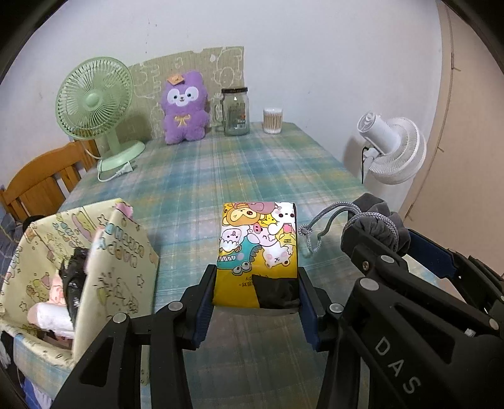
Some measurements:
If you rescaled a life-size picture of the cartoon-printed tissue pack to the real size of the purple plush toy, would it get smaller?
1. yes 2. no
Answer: 2
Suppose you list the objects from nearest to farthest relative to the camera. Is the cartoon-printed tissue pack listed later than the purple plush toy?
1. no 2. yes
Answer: 1
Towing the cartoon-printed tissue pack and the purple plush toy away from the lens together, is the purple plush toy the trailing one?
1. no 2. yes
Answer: 1
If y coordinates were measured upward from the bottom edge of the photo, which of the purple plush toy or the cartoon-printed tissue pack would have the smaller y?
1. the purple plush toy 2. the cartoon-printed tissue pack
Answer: 2
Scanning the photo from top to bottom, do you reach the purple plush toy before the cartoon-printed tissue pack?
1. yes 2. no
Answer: 1
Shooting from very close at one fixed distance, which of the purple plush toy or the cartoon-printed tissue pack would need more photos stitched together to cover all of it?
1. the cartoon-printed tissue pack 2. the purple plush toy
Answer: 2
